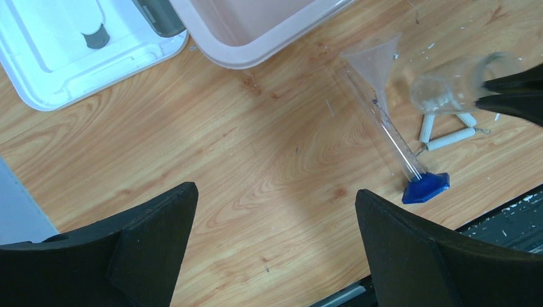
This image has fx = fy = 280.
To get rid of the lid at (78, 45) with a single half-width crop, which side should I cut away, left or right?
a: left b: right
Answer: a
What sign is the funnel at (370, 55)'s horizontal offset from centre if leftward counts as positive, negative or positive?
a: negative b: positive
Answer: a
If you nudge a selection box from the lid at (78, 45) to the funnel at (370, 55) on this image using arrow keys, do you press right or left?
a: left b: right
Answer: b
